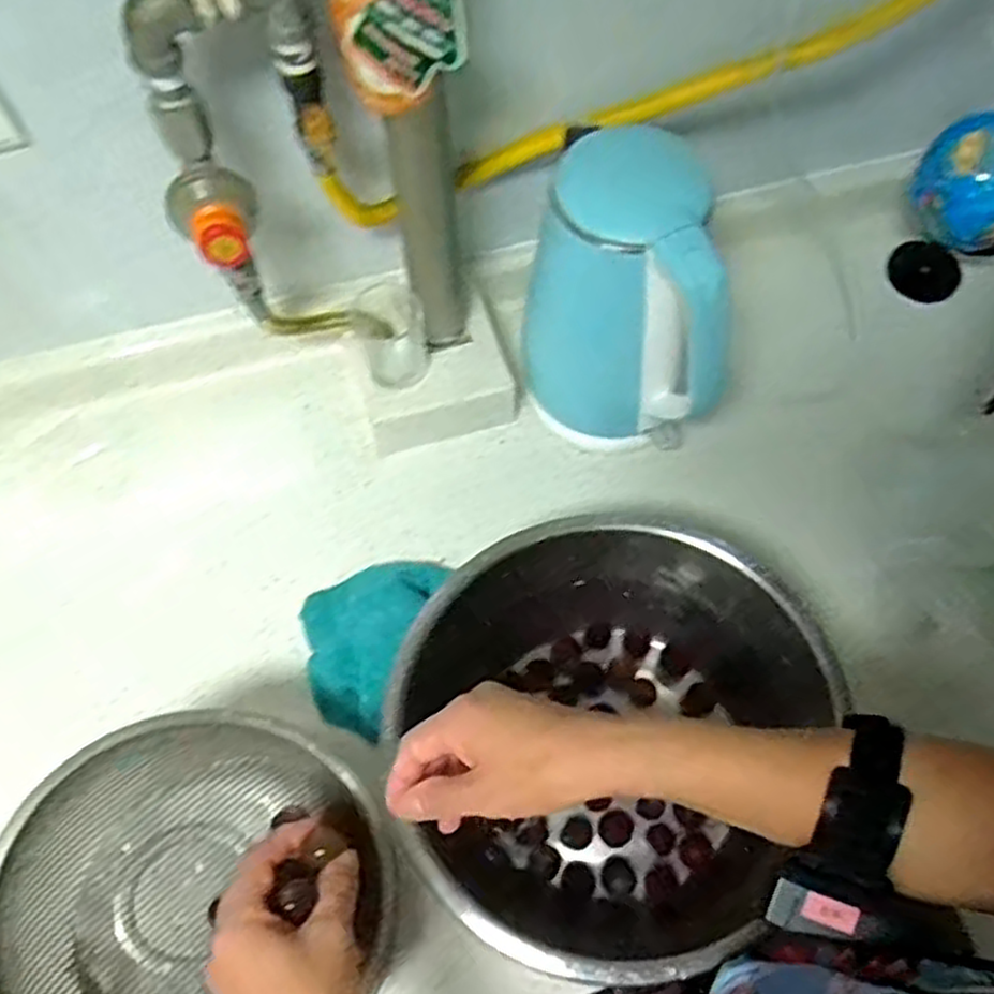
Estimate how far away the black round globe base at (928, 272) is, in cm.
78.4
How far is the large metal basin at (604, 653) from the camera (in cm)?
56.7
